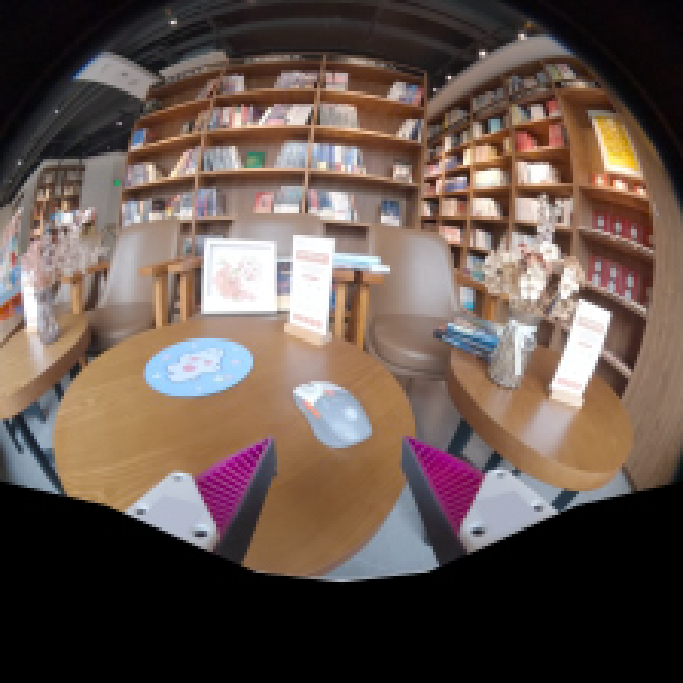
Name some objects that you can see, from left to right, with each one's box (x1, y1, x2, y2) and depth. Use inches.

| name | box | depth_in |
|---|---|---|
| beige leather chair | [85, 220, 180, 354] | 36.4 |
| blue round mouse pad | [146, 338, 253, 396] | 16.1 |
| framed picture | [201, 238, 277, 314] | 37.2 |
| beige leather chair | [229, 213, 326, 256] | 42.9 |
| white sign with wooden base | [284, 235, 335, 345] | 20.1 |
| gray computer mouse | [293, 381, 372, 448] | 11.9 |
| beige leather chair | [366, 226, 460, 381] | 46.6 |
| framed picture | [393, 159, 412, 183] | 69.2 |
| blue book | [445, 323, 500, 345] | 24.4 |
| dried flower bouquet | [485, 195, 585, 320] | 12.7 |
| glass vase | [488, 308, 543, 390] | 17.2 |

